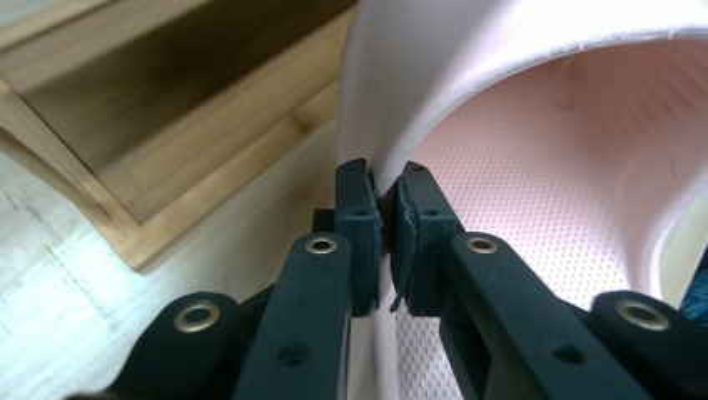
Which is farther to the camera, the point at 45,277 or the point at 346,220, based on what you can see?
the point at 45,277

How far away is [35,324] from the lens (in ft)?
0.698

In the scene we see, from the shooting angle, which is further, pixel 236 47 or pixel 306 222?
pixel 236 47

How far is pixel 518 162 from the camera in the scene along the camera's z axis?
0.205 meters

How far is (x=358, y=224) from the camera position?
0.274ft

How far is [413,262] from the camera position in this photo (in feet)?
0.282

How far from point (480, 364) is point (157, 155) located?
10.26 inches

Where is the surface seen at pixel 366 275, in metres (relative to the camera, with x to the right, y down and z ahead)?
(0.003, 0.018, 0.087)

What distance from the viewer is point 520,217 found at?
0.633 ft

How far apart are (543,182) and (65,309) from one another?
29.0 centimetres

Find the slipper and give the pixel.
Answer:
[535, 125]

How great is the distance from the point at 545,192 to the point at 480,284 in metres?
0.155

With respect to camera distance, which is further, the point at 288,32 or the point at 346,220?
the point at 288,32

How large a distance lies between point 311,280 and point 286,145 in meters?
0.221

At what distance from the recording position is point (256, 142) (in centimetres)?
27.2

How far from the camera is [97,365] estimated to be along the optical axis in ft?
0.686

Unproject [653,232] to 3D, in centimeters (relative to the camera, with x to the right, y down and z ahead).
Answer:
(13.6, 1.5, 16.3)

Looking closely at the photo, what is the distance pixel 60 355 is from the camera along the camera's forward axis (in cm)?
20.8
